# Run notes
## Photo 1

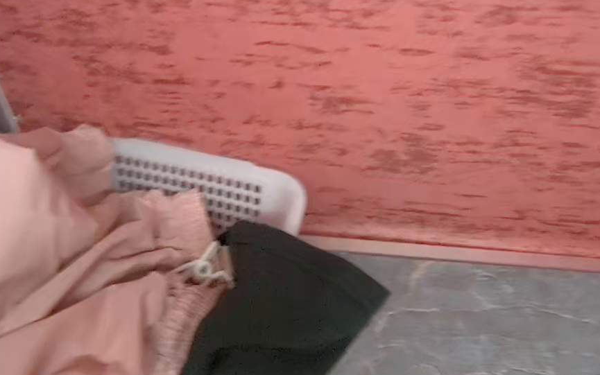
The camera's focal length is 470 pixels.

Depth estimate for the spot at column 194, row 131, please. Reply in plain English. Maybe 50 centimeters.
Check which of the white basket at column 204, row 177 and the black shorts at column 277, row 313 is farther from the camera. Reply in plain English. Farther: the white basket
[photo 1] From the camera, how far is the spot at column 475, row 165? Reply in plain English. The depth is 50 centimeters.
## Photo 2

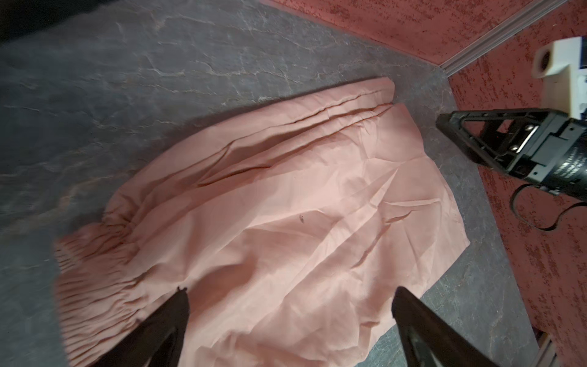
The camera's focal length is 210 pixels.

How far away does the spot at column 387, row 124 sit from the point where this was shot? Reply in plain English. That's 38 centimeters.
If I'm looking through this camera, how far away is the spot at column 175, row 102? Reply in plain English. 23 centimeters, roughly.
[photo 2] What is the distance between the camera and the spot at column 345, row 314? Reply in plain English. I'd say 23 centimeters.
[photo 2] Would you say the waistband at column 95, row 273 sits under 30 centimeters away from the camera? Yes
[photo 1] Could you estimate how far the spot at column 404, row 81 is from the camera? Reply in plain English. About 44 centimeters.
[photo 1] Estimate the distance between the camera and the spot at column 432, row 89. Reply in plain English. 44 centimeters, roughly.
